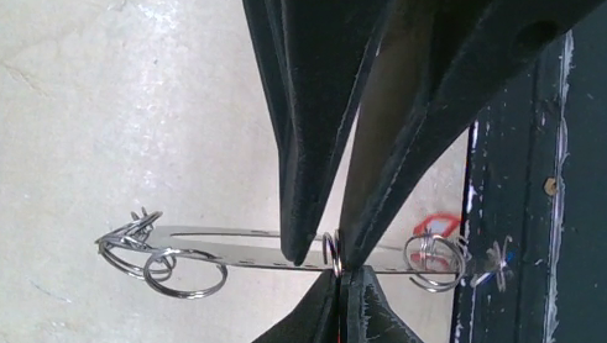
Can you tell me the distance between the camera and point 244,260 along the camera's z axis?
363 mm

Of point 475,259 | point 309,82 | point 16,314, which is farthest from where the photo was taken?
point 16,314

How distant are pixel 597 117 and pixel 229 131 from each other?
258 mm

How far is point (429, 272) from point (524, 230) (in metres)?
0.072

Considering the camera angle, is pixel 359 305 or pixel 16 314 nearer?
pixel 359 305

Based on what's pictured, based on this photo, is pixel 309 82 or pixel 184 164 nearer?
pixel 309 82

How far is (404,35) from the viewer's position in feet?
0.369

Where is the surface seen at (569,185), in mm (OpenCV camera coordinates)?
(184, 10, 345)

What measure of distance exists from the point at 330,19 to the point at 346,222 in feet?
0.215

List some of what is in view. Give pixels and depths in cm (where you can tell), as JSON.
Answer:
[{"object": "band", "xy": [229, 246]}, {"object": "red tag", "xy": [438, 226], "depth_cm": 35.6}]

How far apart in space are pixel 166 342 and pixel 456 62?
32.3 centimetres

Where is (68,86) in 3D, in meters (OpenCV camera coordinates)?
(-0.160, -0.058, 0.392)

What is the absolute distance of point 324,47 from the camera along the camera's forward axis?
0.088m

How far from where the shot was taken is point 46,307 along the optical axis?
1.220ft

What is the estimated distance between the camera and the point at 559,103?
35.5 centimetres

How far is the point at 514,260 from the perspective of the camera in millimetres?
345

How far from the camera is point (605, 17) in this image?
358 mm

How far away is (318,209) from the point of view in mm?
120
